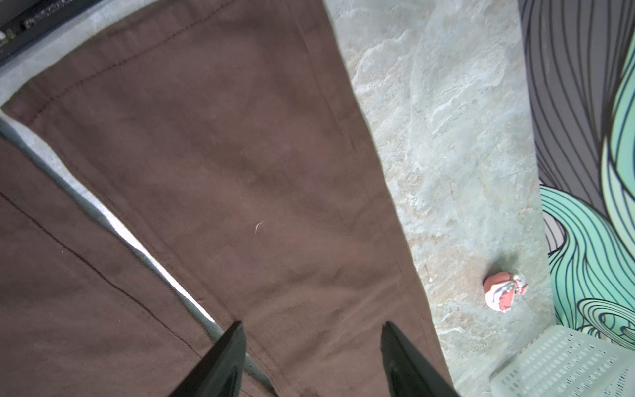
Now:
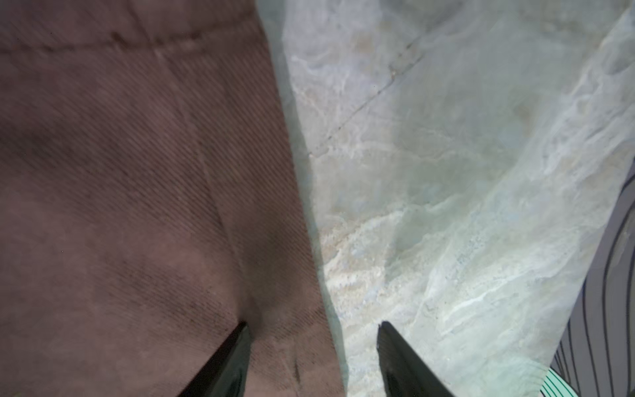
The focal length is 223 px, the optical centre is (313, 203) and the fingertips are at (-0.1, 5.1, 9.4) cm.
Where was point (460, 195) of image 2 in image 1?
[410, 30]
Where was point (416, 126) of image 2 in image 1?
out of view
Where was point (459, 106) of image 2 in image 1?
out of view
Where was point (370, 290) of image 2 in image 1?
[379, 97]
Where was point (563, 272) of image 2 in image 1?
[505, 81]
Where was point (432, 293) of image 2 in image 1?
[415, 98]
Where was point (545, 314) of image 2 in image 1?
[508, 120]
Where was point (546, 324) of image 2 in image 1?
[514, 129]
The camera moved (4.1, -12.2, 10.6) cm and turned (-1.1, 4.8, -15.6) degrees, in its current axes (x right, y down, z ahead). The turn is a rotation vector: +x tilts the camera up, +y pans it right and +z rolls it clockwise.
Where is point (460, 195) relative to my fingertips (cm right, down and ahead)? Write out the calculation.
In image 1: (410, 30)
Lens distortion: small, but non-square pixels can throw off triangulation
Depth by eye: about 10.4 cm
Right of the camera = (x - centre x) * depth / focal length = (460 - 313) * 10.4 / 223 = 6.9 cm
Down from the camera = (y - centre y) * depth / focal length = (195 - 203) * 10.4 / 223 = -0.4 cm
Offset = (right, down, depth) - fingertips = (6.9, -0.4, 10.4) - (-0.1, 5.1, 9.4) = (7.0, -5.5, 1.0) cm
Would closing now pinch that exact spot? no
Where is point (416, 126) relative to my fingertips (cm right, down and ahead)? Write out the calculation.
In image 1: out of view, so can't triangulate
Depth by eye: about 8.4 cm
Right of the camera: about 3.9 cm
Down from the camera: about -2.7 cm
Offset = (right, down, depth) - fingertips = (3.9, -2.7, 8.4) - (-0.1, 5.1, 9.4) = (4.0, -7.8, -1.0) cm
Would closing now pinch that exact spot? no
